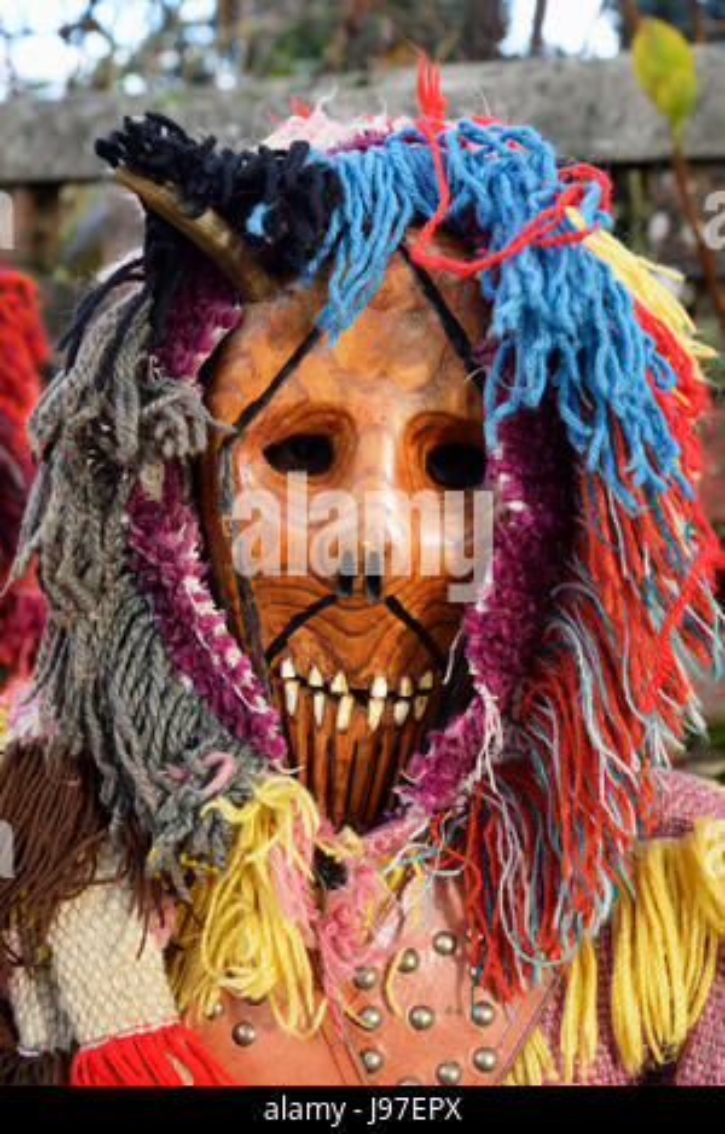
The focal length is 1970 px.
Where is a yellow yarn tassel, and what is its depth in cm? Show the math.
Position in the image: (252, 915)
Opposite edges: (240, 994), (271, 777)
Apparent size = √((271 - 240)² + (994 - 777)²) = 219 px
True size ≈ 9.8 cm
Depth = focal length × true size / apparent size = 1970 × 9.8 / 219 = 88.2 cm
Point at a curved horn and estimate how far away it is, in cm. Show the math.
Position in the image: (206, 235)
Opposite edges: (119, 168), (276, 291)
Apparent size = √((276 - 119)² + (291 - 168)²) = 199 px
True size ≈ 8.8 cm
Depth = focal length × true size / apparent size = 1970 × 8.8 / 199 = 87.1 cm
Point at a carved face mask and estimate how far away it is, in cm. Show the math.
Position in the image: (349, 523)
Opposite edges: (344, 823), (392, 257)
Apparent size = √((392 - 344)² + (823 - 257)²) = 568 px
True size ≈ 25.8 cm
Depth = focal length × true size / apparent size = 1970 × 25.8 / 568 = 89.5 cm
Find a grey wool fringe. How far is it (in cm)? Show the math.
Position in the image: (107, 600)
Opposite edges: (97, 320), (180, 886)
Apparent size = √((180 - 97)² + (886 - 320)²) = 572 px
True size ≈ 25.8 cm
Depth = focal length × true size / apparent size = 1970 × 25.8 / 572 = 88.9 cm
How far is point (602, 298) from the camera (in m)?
0.870
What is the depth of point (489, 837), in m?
0.906
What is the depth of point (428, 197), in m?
0.894
